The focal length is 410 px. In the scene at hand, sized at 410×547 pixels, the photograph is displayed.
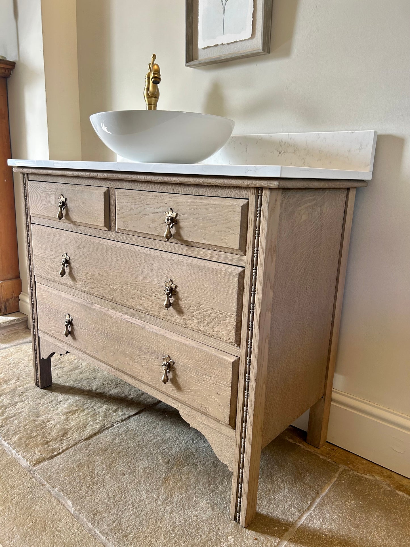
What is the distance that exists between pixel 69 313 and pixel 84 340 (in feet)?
0.35

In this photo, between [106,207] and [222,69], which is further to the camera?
[222,69]

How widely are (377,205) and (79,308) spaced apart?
948mm

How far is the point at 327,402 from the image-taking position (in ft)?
4.13

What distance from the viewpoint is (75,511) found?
1.01 meters

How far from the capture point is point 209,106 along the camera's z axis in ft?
4.79

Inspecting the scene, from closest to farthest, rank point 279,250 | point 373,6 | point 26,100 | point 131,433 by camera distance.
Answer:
point 279,250, point 373,6, point 131,433, point 26,100

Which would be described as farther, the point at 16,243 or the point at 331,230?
the point at 16,243

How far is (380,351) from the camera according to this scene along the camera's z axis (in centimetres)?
120

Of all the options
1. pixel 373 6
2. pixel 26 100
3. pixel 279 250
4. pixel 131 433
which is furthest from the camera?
pixel 26 100

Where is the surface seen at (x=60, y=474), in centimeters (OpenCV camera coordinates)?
(-40, 55, 112)

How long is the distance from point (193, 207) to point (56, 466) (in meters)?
0.83

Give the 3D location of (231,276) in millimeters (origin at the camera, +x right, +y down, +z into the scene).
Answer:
(57, 7, 892)

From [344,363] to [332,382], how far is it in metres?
0.08

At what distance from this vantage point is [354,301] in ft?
4.01

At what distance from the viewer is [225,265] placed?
903 mm

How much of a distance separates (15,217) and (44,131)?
53cm

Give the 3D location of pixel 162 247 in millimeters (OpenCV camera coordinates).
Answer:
(-107, -64, 1022)

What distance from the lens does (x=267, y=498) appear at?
1074 mm

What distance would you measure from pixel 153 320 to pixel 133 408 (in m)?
0.51

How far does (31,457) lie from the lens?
1.18 m

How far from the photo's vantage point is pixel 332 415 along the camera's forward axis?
4.26ft
